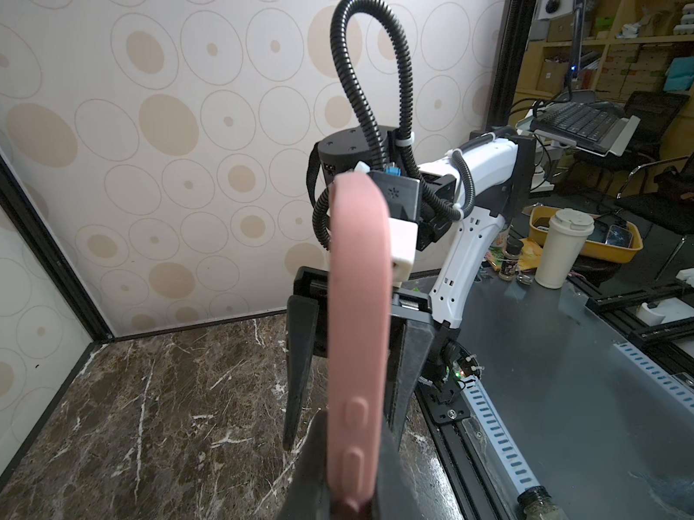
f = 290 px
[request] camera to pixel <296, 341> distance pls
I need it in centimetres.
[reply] Looks like 18.1 cm.
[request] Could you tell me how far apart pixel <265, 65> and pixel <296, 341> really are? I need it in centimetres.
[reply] Close to 55.3 cm.
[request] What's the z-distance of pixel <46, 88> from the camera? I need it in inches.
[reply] 20.1 in, roughly.
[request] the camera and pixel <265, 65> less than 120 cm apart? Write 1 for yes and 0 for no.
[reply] 1
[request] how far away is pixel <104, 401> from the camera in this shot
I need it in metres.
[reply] The depth is 0.584 m.
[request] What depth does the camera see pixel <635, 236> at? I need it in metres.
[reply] Close to 1.077 m.
